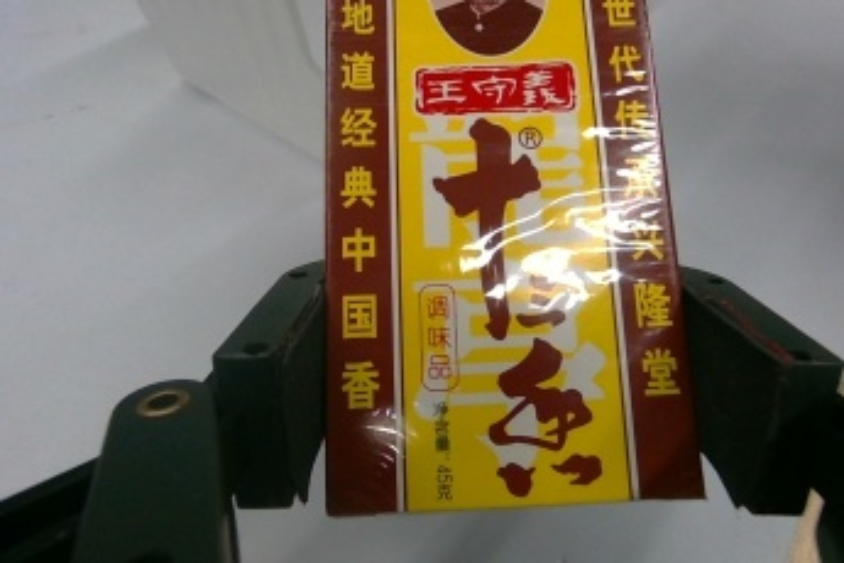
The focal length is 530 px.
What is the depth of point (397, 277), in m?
0.079
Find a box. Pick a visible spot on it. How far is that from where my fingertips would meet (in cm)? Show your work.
Where the fingertips would meet: at (493, 304), depth ≈ 11.4 cm
Box: at (510, 397), depth ≈ 7.7 cm
Forward = object depth − fingertip depth = 7.7 − 11.4 = -3.7 cm
Right of the fingertips ≈ -0.1 cm
Down from the fingertips ≈ 1.1 cm
Distance = √(forward² + right² + down²) = √((-3.7)² + (-0.1)² + 1.1²) = 3.9 cm
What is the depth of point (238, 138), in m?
0.234
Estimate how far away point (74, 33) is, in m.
0.281
